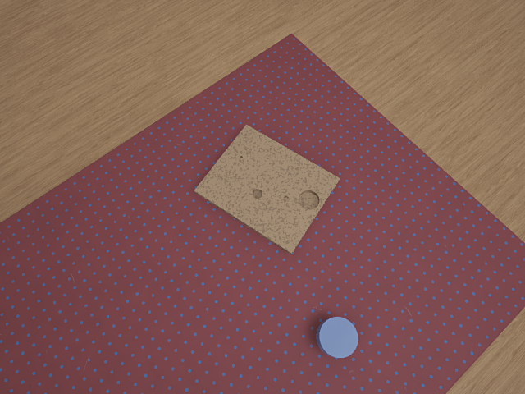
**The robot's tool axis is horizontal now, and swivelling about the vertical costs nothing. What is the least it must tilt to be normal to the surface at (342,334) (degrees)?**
90

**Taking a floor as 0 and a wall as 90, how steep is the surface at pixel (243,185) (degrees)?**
0

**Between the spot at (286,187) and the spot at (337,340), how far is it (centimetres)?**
23.7

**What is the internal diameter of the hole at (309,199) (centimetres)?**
3.3

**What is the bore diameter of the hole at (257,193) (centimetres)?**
1.6

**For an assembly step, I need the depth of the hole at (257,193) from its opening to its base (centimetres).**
0.7

